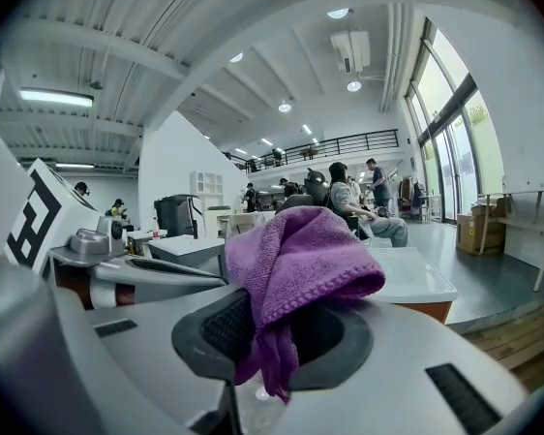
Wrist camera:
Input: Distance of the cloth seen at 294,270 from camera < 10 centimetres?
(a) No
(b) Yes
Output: b
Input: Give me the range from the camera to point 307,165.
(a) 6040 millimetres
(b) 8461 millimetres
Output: a
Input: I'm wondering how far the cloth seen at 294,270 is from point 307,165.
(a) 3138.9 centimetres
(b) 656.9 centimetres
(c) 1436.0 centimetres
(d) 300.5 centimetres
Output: b
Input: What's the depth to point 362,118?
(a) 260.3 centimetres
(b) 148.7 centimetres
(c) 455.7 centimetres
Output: c
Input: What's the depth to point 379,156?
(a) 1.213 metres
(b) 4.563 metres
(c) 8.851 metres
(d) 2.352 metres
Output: b
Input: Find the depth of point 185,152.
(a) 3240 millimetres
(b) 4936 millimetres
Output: a
